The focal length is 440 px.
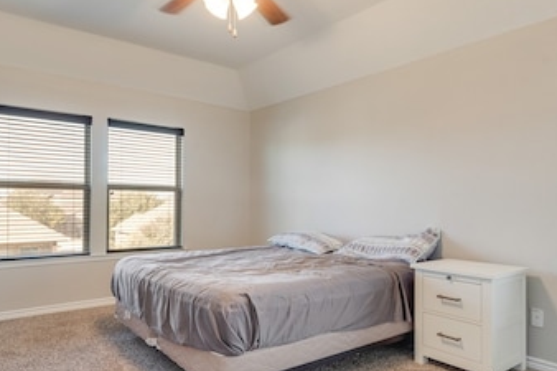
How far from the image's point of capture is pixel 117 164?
4886 millimetres

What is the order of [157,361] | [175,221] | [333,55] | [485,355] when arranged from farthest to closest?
[175,221]
[333,55]
[157,361]
[485,355]

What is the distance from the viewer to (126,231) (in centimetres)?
494

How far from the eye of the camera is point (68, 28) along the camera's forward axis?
13.9ft

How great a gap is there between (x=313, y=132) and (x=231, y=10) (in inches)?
86.5

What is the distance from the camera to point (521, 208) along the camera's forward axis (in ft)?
9.64

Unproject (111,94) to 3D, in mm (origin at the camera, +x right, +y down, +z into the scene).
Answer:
(-1753, -949, 4795)

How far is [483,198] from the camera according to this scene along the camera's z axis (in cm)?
317

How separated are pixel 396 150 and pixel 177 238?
2.83 m

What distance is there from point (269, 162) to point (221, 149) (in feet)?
2.09

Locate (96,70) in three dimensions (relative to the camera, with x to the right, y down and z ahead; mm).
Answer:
(-1825, -1156, 4600)

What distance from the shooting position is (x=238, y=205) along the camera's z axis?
5.75 meters

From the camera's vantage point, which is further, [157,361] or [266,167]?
[266,167]

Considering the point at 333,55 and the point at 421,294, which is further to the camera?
the point at 333,55

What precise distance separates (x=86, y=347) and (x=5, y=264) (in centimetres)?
142

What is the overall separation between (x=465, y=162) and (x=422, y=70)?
0.91 meters

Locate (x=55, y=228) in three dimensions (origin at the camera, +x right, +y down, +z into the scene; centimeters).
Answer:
(-222, 44, 452)

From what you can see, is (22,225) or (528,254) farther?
(22,225)

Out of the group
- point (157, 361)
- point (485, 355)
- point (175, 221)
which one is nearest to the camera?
point (485, 355)

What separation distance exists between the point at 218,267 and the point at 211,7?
5.86 feet

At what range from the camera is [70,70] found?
449 centimetres

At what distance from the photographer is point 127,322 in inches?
138

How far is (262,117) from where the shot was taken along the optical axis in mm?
5631
